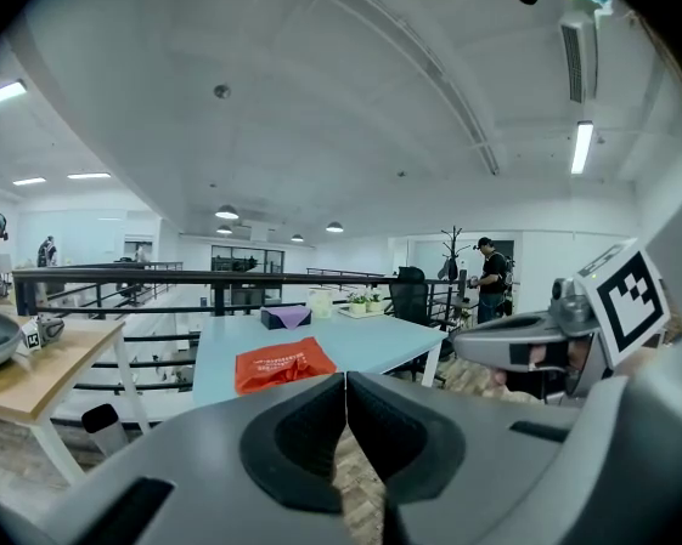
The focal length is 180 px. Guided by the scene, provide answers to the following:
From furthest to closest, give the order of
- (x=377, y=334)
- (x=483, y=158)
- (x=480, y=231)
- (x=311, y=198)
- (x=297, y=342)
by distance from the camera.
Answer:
(x=311, y=198) > (x=480, y=231) > (x=483, y=158) > (x=377, y=334) > (x=297, y=342)

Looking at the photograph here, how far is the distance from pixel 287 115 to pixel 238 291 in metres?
6.739

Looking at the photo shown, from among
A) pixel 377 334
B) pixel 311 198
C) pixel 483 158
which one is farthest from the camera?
pixel 311 198

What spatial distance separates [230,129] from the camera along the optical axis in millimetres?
2449

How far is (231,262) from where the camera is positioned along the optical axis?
5.477 metres

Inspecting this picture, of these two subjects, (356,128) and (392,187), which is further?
(392,187)

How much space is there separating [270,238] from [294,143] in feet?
11.020

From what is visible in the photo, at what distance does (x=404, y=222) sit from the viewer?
4.435 m

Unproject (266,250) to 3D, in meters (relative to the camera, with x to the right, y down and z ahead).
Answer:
(-2.427, -0.734, 5.775)

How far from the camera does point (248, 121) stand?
93.80 inches

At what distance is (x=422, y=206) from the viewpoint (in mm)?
4133

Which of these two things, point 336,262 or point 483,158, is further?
point 336,262

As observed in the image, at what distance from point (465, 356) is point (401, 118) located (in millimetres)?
3401

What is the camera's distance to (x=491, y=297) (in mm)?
2185

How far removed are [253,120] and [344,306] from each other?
128.64 inches

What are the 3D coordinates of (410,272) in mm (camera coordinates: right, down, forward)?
(746, -4, 1907)

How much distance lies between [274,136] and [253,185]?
6.131 ft

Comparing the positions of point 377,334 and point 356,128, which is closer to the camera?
point 377,334

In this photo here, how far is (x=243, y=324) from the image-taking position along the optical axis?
2.828ft

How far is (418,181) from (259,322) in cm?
472.6

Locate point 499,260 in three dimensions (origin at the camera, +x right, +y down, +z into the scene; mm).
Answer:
(2235, -199, 2134)

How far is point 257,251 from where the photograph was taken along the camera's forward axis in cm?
569.1

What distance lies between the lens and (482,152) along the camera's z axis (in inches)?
95.48
